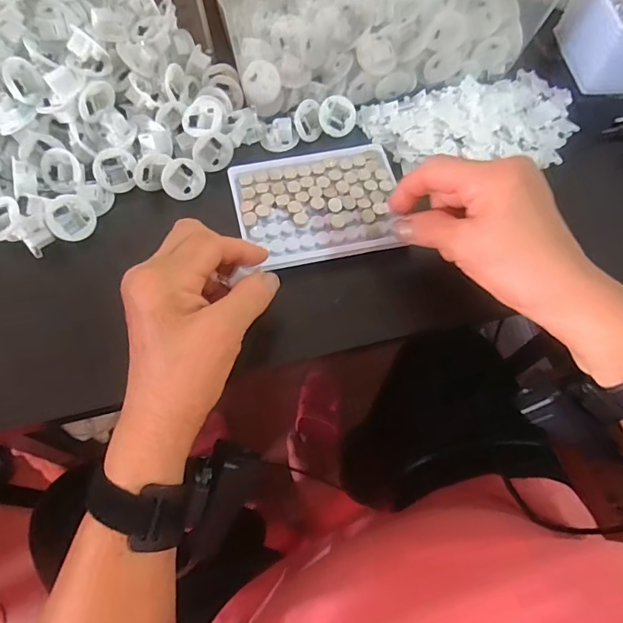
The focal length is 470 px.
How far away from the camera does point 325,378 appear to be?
1.086 meters

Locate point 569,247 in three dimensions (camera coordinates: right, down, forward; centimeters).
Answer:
(14.9, -3.7, 27.0)

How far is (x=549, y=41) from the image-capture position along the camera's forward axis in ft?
1.589

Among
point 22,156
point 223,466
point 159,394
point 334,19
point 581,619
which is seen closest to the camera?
point 581,619

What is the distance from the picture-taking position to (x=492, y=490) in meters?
0.457

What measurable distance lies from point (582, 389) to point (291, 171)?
0.261m

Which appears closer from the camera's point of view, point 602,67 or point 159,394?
point 159,394

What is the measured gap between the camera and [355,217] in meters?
0.362

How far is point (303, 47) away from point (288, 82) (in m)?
0.029

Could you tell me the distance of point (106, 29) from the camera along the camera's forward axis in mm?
372

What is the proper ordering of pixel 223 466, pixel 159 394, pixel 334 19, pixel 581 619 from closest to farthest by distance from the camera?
pixel 581 619
pixel 159 394
pixel 223 466
pixel 334 19

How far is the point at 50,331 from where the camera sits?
41.3 cm

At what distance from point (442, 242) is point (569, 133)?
227 millimetres

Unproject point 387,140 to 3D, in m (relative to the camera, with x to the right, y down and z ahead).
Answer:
(0.066, -0.149, 0.408)

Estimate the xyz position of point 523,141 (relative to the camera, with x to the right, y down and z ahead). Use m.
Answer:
(0.185, -0.148, 0.407)

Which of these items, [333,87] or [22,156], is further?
[333,87]

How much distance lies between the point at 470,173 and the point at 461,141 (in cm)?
14.6

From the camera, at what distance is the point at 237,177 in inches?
14.74

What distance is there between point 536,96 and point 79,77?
400mm

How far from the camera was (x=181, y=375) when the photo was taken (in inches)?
9.90

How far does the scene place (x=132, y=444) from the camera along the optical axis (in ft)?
0.832

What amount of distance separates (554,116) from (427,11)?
14.8 centimetres
